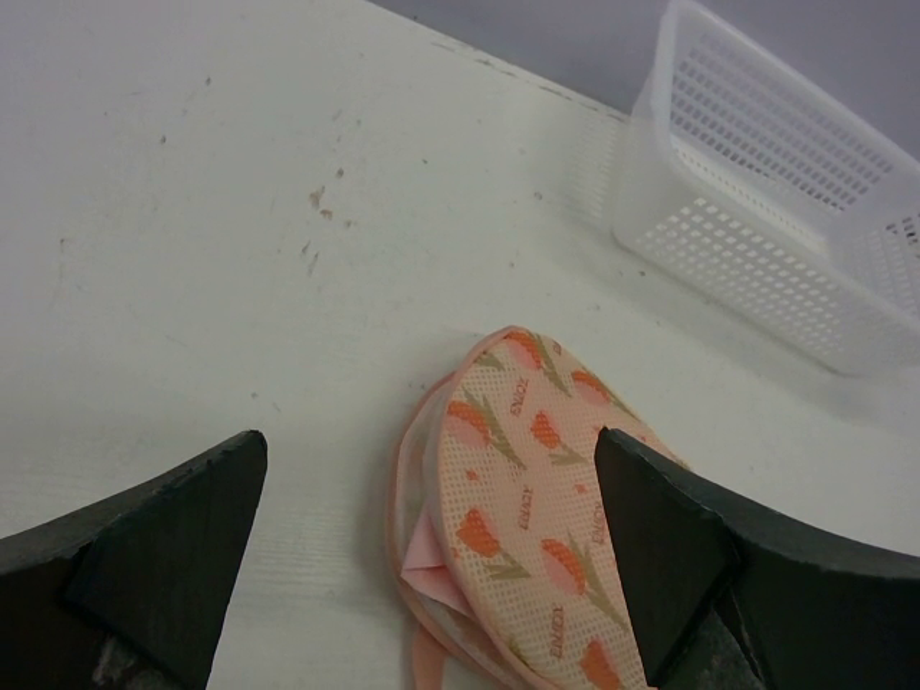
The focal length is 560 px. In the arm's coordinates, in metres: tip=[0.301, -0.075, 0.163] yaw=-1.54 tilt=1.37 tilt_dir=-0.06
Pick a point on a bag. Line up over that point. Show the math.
Bag: at (503, 561)
Spot straight below the gripper: (325, 543)
Error right in the picture ≈ 0.072 m
Error up in the picture ≈ -0.011 m
Picture right, in the arm's axes = (cos(yaw), sin(yaw)) = (cos(-1.54), sin(-1.54)) = (0.031, -1.000)
Picture up, in the arm's axes = (-sin(yaw), cos(yaw)) = (1.000, 0.031)
Move = error right · picture right + error up · picture up = 0.072 · (0.031, -1.000) + (-0.011) · (1.000, 0.031) = (-0.009, -0.072) m
Target = tip + move = (0.301, -0.075) + (-0.009, -0.072) = (0.292, -0.147) m
Length of the move = √((-0.009)² + (-0.072)²) = 0.073 m
Lined up to begin with (within 0.02 m)? 0.073 ≥ 0.02, so no
